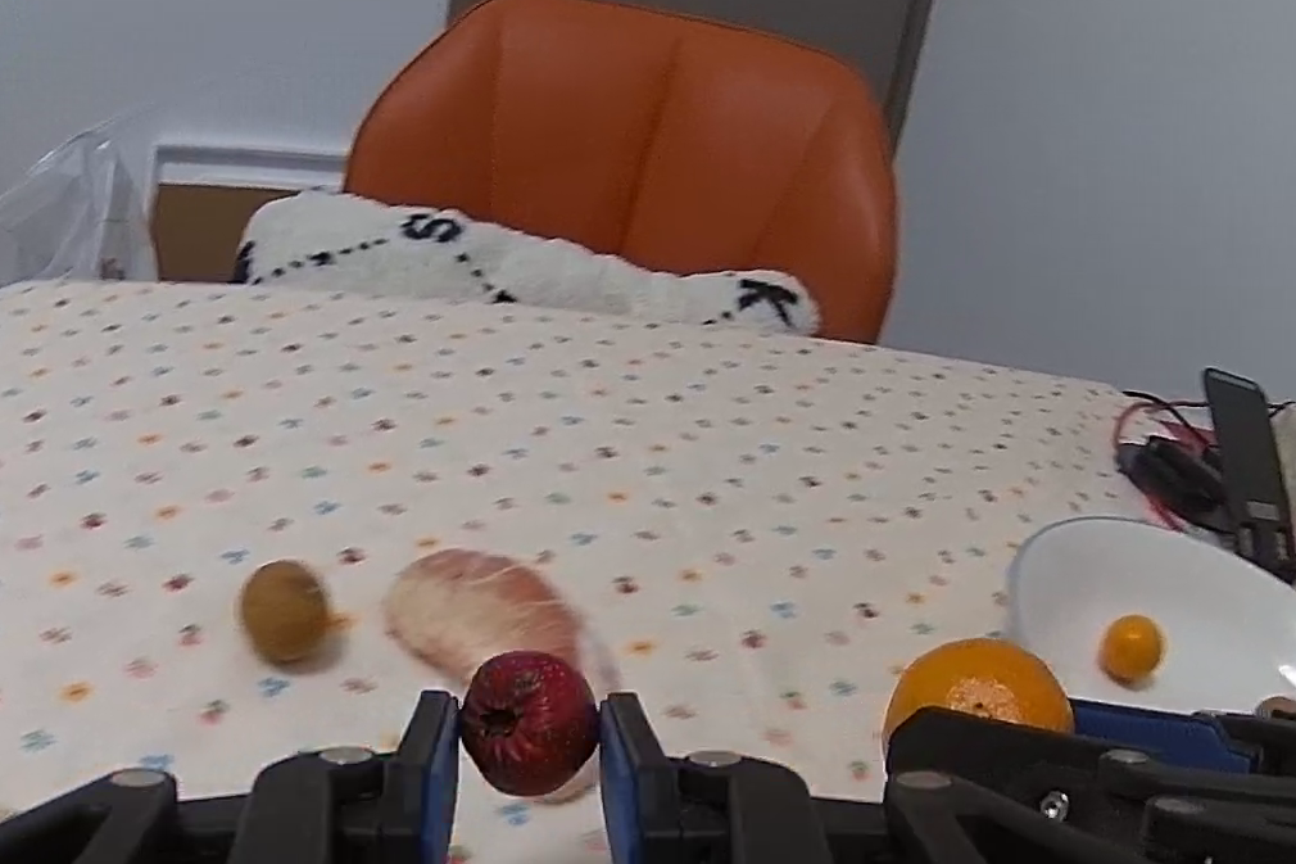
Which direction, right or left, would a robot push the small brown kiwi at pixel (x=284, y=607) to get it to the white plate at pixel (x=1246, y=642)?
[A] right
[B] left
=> [A]
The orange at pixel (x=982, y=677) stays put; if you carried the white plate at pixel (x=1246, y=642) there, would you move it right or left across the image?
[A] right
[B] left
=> [B]
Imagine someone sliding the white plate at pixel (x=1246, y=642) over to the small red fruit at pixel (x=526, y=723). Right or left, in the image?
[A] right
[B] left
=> [B]
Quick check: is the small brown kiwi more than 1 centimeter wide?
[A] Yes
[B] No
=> [A]
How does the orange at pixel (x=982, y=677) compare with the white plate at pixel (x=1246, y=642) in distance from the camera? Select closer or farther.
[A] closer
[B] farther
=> [A]
